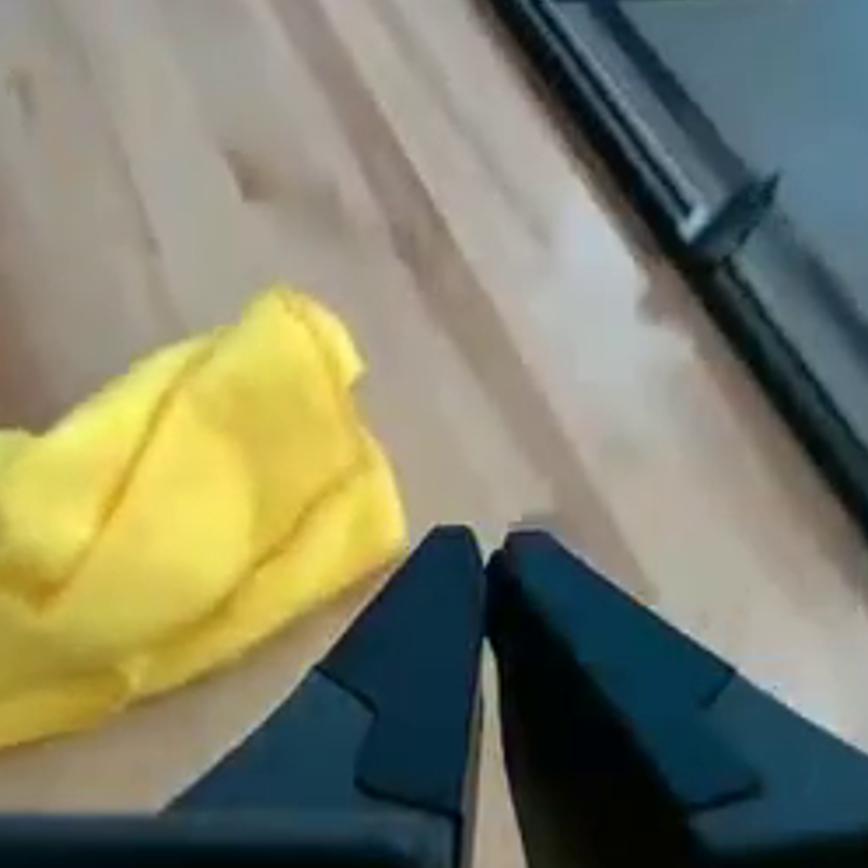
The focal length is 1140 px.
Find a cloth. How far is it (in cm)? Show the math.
Position in the image: (78, 568)
Endpoints: (11, 431), (127, 709)
Size in the image = √((127 − 11)² + (709 − 431)²) = 301 px
Actual size ≈ 9.9 cm
Depth = focal length × actual size / size in the image = 1140 × 9.9 / 301 = 37.5 cm
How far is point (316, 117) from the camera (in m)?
0.59
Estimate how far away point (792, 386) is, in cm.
51.5
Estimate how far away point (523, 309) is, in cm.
53.2
